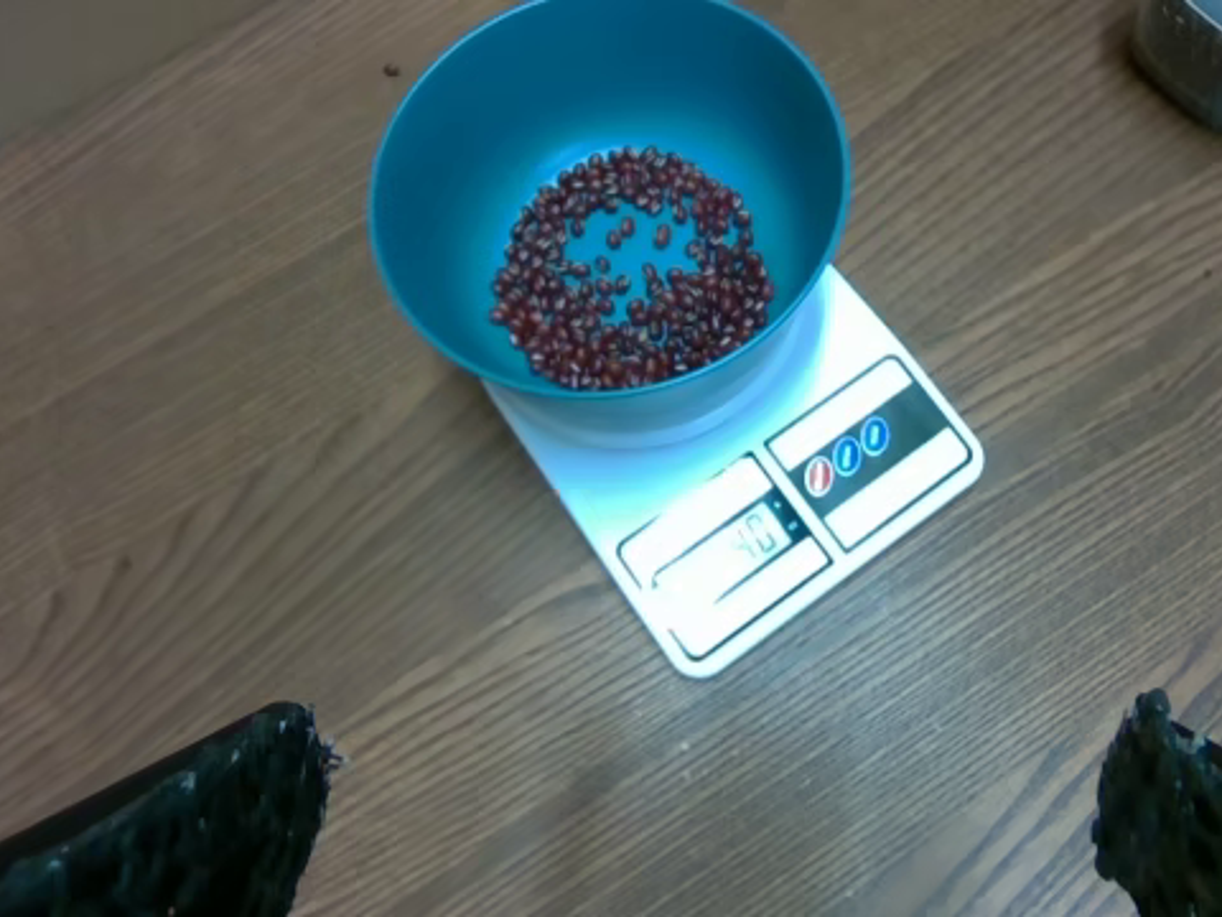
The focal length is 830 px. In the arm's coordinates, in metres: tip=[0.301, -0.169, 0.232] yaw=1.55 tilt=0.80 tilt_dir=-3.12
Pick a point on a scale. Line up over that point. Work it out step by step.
Scale: at (737, 500)
Where the gripper would land: (752, 758)
Gap right in the image ≈ -0.005 m
Gap up in the image ≈ 0.098 m
Image right, in the arm's axes = (cos(yaw), sin(yaw)) = (cos(1.55), sin(1.55)) = (0.021, 1.000)
Image up, in the arm's axes = (-sin(yaw), cos(yaw)) = (-1.000, 0.021)
Move = gap right · image right + gap up · image up = -0.005 · (0.021, 1.000) + 0.098 · (-1.000, 0.021) = (-0.098, -0.003) m
Goal = tip + move = (0.301, -0.169) + (-0.098, -0.003) = (0.203, -0.172) m
Distance to move = √((-0.098)² + (-0.003)²) = 0.098 m
Already lined up (within 0.02 m)? 0.098 ≥ 0.02, so no
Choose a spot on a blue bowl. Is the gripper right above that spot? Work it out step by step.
Blue bowl: at (584, 77)
Where the gripper would land: (752, 758)
Gap right in the image ≈ -0.066 m
Gap up in the image ≈ 0.262 m
Image right, in the arm's axes = (cos(yaw), sin(yaw)) = (cos(1.55), sin(1.55)) = (0.021, 1.000)
Image up, in the arm's axes = (-sin(yaw), cos(yaw)) = (-1.000, 0.021)
Move = gap right · image right + gap up · image up = -0.066 · (0.021, 1.000) + 0.262 · (-1.000, 0.021) = (-0.263, -0.060) m
Goal = tip + move = (0.301, -0.169) + (-0.263, -0.060) = (0.038, -0.229) m
Distance to move = √((-0.263)² + (-0.060)²) = 0.270 m
Lined up (within 0.02 m)? 0.270 ≥ 0.02, so no
